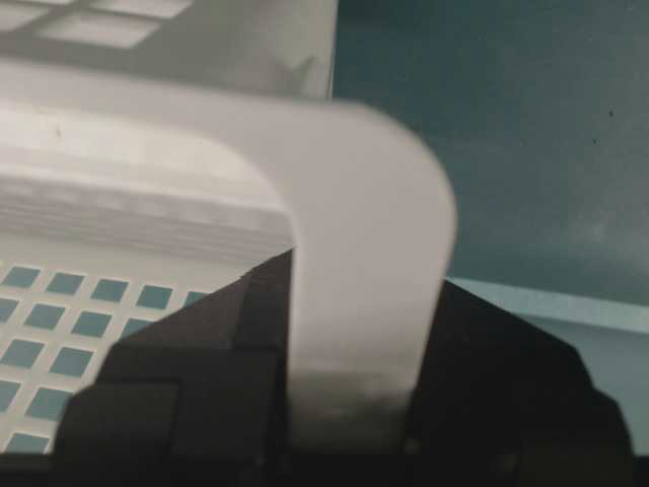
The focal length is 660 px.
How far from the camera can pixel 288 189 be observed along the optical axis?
0.255 feet

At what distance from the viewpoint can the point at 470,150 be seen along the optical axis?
212 mm

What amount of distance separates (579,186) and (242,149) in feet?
0.56

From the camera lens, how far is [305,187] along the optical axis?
7.8cm

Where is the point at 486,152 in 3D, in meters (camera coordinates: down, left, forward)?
(-0.032, -0.053, 0.213)

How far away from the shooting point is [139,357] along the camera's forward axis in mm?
93

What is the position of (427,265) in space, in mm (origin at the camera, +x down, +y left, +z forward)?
(2, -13, 83)

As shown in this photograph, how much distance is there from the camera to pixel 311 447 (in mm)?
99

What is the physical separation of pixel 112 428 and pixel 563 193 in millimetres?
179

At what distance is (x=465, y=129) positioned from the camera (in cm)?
20.8

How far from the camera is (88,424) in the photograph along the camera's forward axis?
8.2 centimetres

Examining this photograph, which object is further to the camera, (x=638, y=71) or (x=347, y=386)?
(x=638, y=71)

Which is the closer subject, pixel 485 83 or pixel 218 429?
pixel 218 429

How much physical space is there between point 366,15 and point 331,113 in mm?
127

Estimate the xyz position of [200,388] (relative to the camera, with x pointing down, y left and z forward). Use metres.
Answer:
(0.018, 0.016, 0.088)

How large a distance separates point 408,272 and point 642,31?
0.15 m

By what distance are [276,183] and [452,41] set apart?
0.13 m

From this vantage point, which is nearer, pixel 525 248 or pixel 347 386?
pixel 347 386

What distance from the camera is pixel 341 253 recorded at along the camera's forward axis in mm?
82

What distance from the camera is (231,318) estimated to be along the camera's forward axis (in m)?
0.11
